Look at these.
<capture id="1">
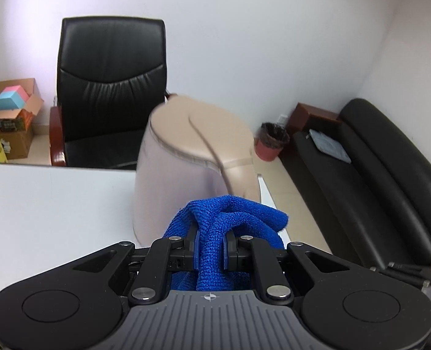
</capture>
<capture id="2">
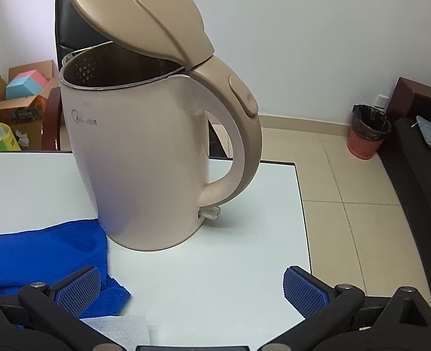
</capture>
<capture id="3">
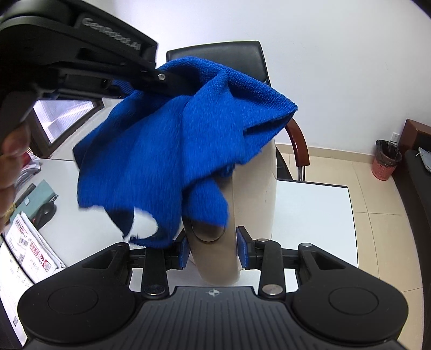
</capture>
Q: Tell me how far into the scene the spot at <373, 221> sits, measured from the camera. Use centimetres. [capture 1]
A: From the lens, the spot at <373, 221> is about 124.7cm away.
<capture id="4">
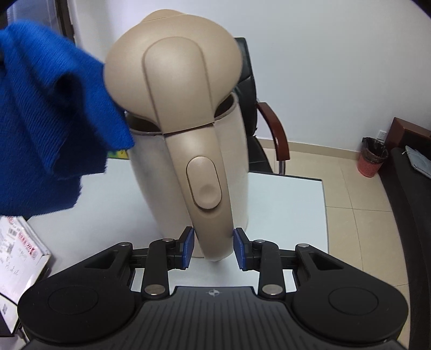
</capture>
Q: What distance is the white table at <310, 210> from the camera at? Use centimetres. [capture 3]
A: From the lens, the white table at <310, 210> is about 32.4cm away.
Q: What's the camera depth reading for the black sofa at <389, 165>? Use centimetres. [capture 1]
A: In camera coordinates, the black sofa at <389, 165> has a depth of 142.6cm.
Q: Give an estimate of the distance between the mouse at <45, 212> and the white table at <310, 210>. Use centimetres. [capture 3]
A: The Euclidean distance from the mouse at <45, 212> to the white table at <310, 210> measures 61.5cm.
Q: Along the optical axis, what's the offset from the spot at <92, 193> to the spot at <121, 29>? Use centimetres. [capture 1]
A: The front-to-back separation from the spot at <92, 193> back to the spot at <121, 29> is 34.9cm.
